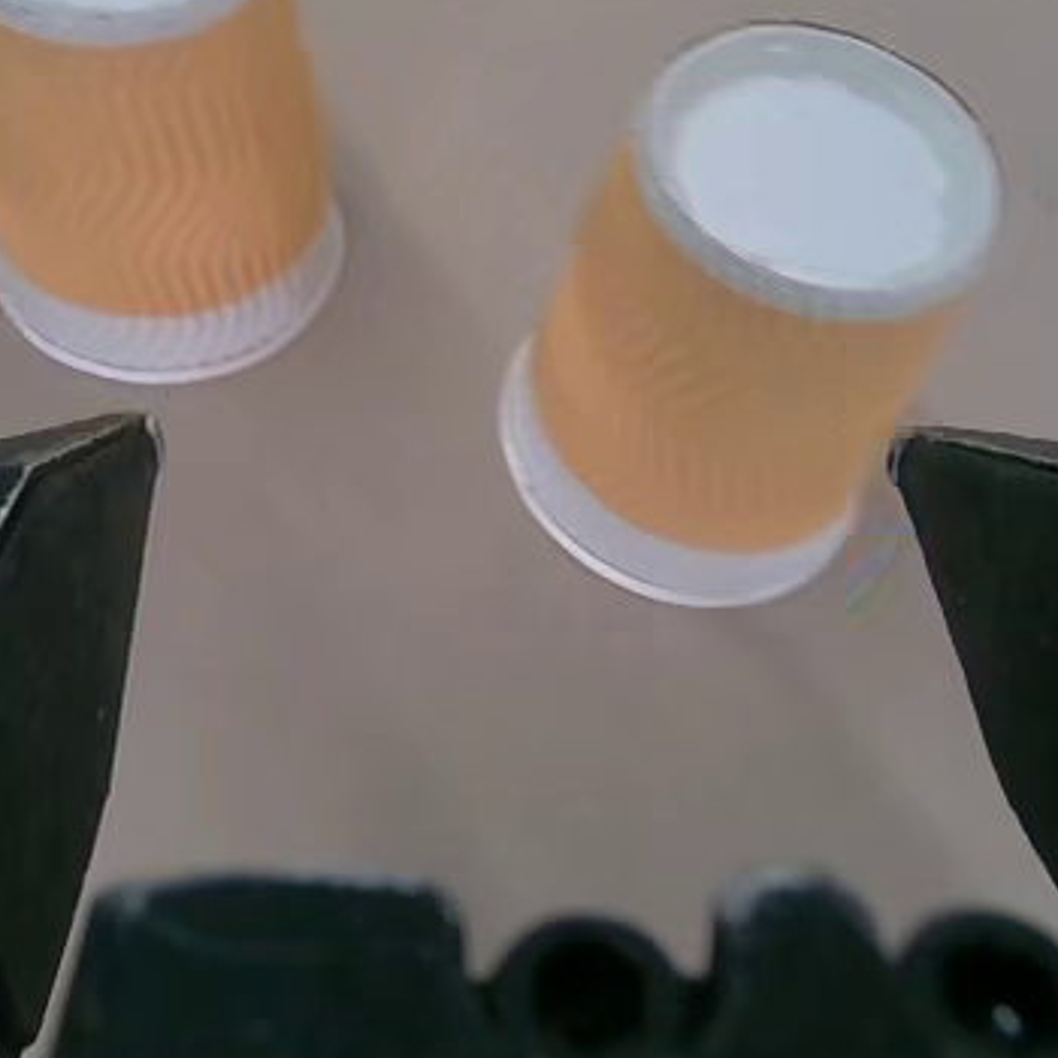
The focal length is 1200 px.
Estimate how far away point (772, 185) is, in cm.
17.1
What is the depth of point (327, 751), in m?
0.204
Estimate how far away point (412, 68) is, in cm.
29.2
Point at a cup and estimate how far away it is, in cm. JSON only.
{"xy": [793, 222], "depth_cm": 16.8}
